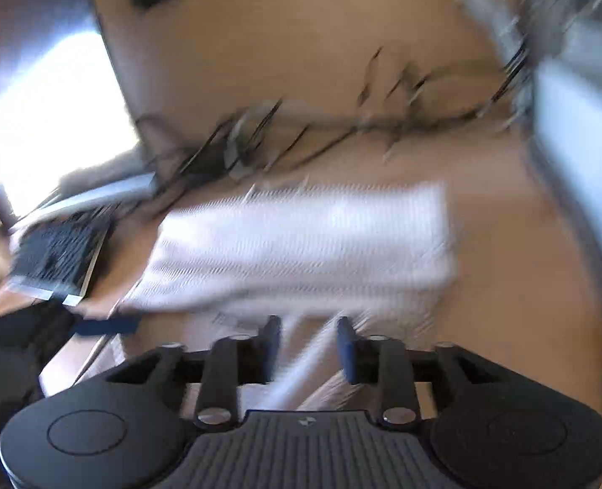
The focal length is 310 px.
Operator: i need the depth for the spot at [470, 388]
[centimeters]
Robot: Around 6 cm.
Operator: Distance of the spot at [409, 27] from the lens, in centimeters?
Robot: Around 27 cm.
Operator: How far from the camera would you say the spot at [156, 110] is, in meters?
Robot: Around 0.45 m.
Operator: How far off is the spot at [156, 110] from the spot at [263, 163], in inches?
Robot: Around 9 in.
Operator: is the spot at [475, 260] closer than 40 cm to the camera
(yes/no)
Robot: Yes.
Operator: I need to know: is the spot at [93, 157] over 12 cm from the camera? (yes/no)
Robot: Yes.
